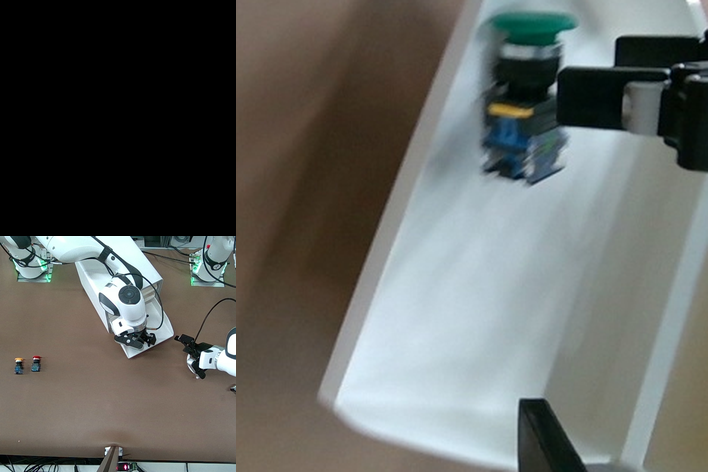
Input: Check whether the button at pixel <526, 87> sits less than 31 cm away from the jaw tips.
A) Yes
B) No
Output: A)
